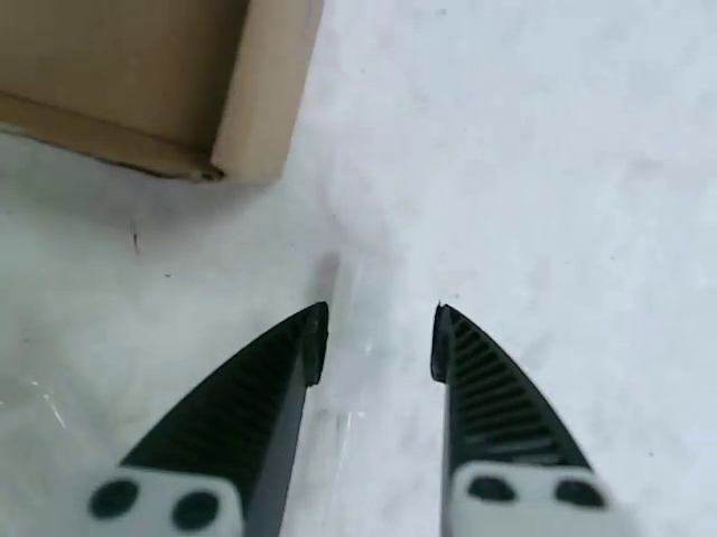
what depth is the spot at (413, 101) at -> Approx. 0.141 m
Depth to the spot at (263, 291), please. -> Approx. 0.148 m
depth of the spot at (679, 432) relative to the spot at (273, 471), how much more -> Approx. 0.063 m
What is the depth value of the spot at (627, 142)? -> Approx. 0.142 m
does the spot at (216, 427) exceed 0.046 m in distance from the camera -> Yes
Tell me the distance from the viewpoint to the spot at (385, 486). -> Approx. 0.157 m
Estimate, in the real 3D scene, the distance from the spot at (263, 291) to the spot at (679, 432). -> Approx. 0.133 m
